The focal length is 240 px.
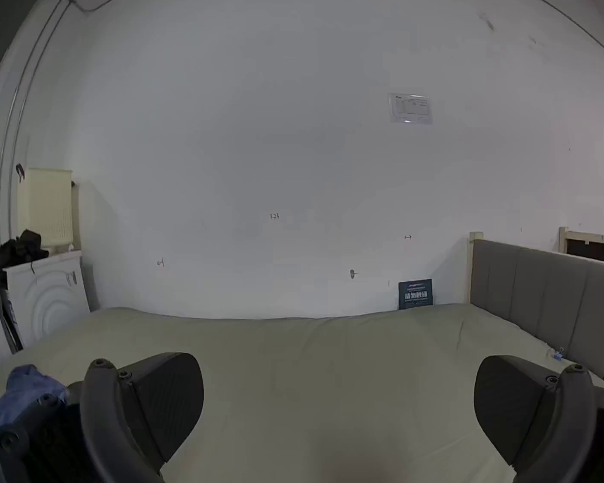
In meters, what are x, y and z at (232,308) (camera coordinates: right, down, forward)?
(-0.346, 0.323, 1.140)

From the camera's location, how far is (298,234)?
1.089 meters

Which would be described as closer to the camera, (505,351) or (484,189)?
(505,351)

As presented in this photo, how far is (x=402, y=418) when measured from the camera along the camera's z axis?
0.410 metres

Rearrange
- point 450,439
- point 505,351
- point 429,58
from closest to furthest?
point 450,439, point 505,351, point 429,58

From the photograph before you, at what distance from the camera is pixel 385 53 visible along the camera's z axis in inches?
38.13

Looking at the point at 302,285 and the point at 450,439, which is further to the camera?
the point at 302,285

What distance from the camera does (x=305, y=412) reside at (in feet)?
1.576

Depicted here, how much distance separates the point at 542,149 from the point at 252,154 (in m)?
1.714

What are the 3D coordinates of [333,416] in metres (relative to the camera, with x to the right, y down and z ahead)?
(0.056, 0.396, 0.457)

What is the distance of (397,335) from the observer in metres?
0.793

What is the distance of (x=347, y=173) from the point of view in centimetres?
104.9

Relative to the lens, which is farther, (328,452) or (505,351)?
(505,351)

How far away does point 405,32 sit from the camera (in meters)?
0.942

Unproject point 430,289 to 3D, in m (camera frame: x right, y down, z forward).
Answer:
(0.621, 0.242, 1.066)

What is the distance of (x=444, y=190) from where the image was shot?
3.345ft

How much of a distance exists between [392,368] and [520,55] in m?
2.061

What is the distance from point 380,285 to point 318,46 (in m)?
1.249

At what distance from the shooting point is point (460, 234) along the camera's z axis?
1031mm

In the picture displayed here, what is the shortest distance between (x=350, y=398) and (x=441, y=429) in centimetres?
23.0

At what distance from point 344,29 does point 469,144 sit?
3.018 ft

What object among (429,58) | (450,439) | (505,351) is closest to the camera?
(450,439)

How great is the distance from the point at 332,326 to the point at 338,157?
734 mm
